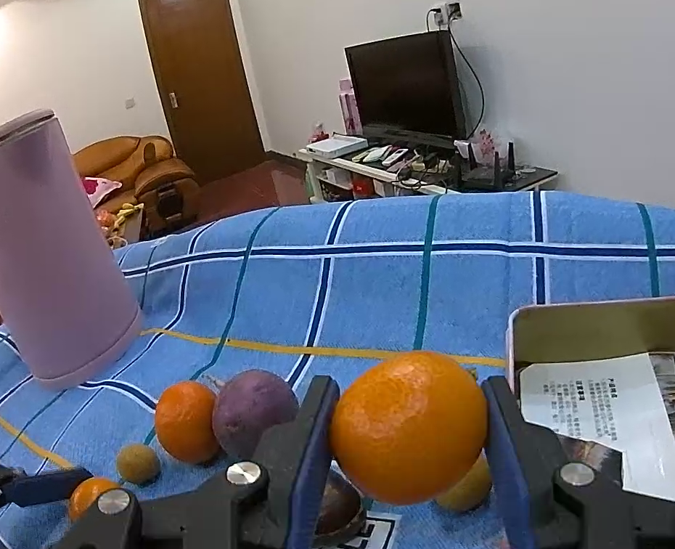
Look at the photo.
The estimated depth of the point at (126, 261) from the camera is 49.0 cm.
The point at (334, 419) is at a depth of 10.7 cm.
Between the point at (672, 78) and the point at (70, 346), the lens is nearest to the point at (70, 346).
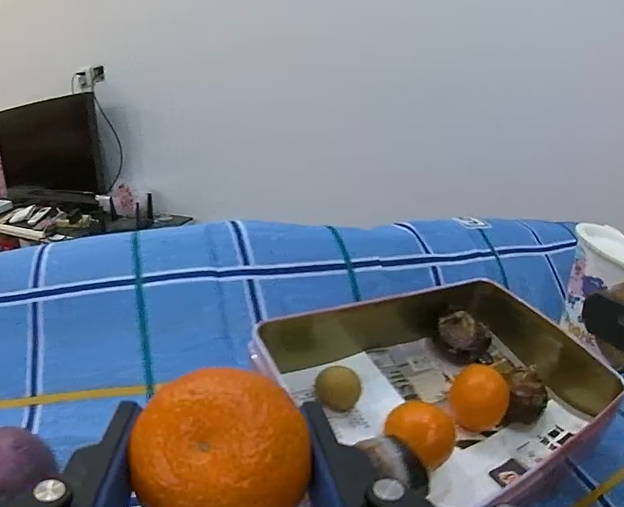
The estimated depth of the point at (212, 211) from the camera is 152.8 cm.
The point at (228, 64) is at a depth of 130.3 cm.
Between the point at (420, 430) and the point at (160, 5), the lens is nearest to the point at (420, 430).
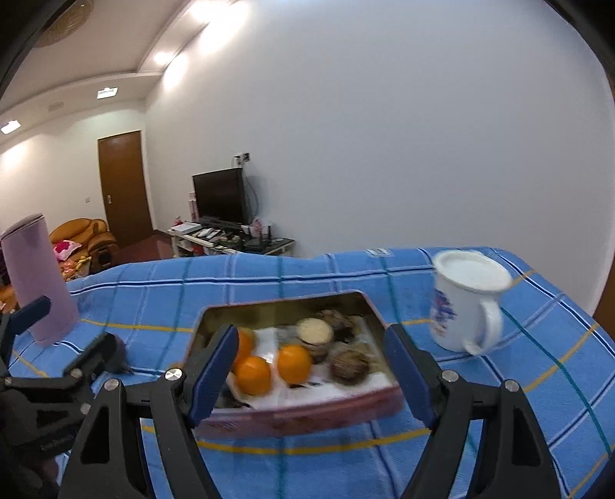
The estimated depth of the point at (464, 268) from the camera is 23.4 cm.
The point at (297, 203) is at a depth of 154.2 cm.
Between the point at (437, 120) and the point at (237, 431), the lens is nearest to the point at (237, 431).
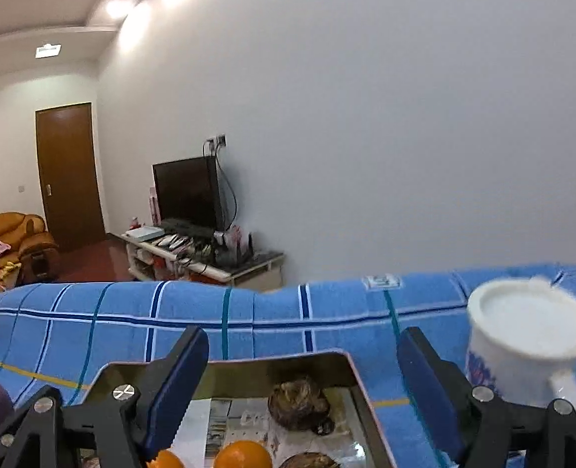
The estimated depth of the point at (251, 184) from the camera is 167.4 cm.
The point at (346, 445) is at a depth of 17.1 cm.
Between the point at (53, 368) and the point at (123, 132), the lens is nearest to the point at (53, 368).
